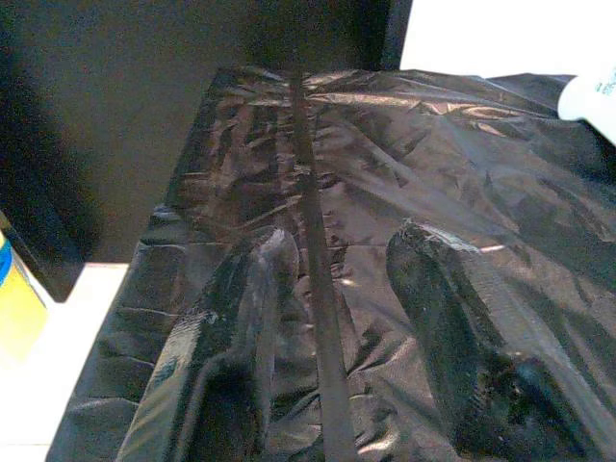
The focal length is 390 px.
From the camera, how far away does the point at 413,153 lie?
1.221 feet

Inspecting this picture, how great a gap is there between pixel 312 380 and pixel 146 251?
0.488 feet

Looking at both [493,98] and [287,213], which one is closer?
[287,213]

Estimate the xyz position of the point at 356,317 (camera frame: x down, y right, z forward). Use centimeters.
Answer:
(5.3, 2.7, 23.6)

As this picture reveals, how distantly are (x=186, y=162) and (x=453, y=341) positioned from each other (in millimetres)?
328

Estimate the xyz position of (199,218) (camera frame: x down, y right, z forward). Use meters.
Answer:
(-0.009, -0.087, 0.300)

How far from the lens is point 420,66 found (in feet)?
2.278

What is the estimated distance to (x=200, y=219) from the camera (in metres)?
0.299

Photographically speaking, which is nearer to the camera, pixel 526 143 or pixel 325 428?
pixel 325 428

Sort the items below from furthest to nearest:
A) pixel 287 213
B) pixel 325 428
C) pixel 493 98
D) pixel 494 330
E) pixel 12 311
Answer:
pixel 12 311 → pixel 493 98 → pixel 287 213 → pixel 325 428 → pixel 494 330

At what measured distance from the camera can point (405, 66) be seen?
2.277 ft

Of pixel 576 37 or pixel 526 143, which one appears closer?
pixel 526 143

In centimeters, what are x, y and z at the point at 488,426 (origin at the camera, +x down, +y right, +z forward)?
(3.1, 2.8, 6.1)

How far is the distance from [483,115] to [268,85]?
0.257 m

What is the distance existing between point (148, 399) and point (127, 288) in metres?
0.215

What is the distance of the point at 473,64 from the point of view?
68.1 cm

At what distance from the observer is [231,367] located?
0.061 meters

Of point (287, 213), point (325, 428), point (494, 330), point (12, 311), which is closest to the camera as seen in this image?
point (494, 330)

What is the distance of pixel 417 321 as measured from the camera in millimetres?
85

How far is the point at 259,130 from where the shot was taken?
39.9cm

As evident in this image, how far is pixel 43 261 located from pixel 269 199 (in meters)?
0.866

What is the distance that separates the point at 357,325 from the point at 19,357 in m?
1.001

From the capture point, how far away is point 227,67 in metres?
0.516
